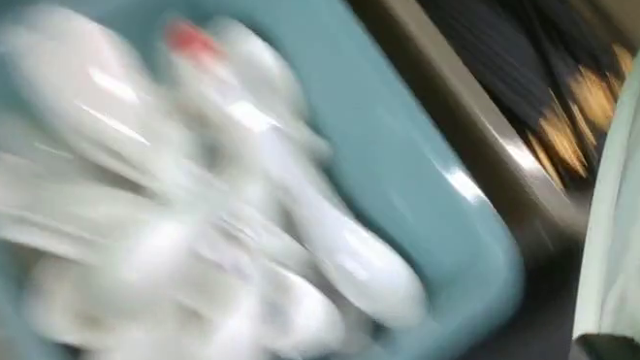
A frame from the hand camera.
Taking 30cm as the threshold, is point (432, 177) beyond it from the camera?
Yes.
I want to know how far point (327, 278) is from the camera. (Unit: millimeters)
Depth: 437mm.
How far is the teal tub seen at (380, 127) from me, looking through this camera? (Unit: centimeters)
It's about 43.1cm away.
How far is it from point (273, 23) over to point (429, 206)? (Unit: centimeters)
I get 12.5cm.
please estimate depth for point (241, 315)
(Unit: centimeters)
Approximately 39.9cm.
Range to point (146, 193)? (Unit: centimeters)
About 40.7cm.
